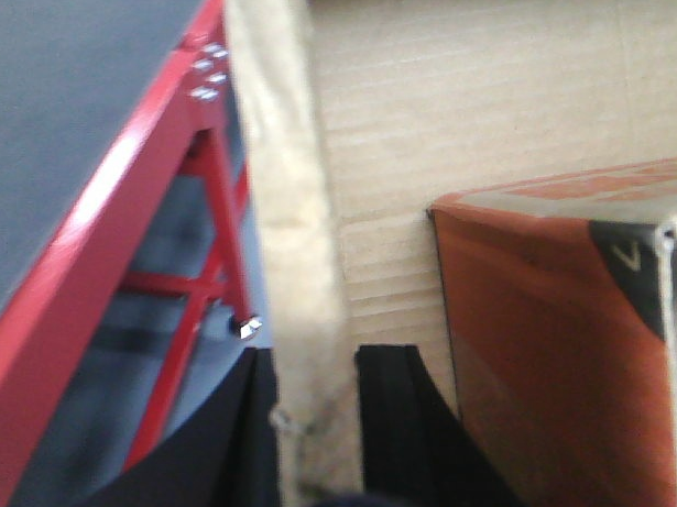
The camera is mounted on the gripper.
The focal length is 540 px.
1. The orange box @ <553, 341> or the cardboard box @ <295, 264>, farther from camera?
the orange box
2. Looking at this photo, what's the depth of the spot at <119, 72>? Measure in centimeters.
66.4 centimeters
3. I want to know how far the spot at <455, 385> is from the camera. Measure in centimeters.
25.2 centimeters
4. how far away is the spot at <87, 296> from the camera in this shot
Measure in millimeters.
508 millimeters
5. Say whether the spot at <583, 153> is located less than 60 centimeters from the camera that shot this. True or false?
true
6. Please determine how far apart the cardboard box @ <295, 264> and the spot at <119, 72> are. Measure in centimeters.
68.3 centimeters
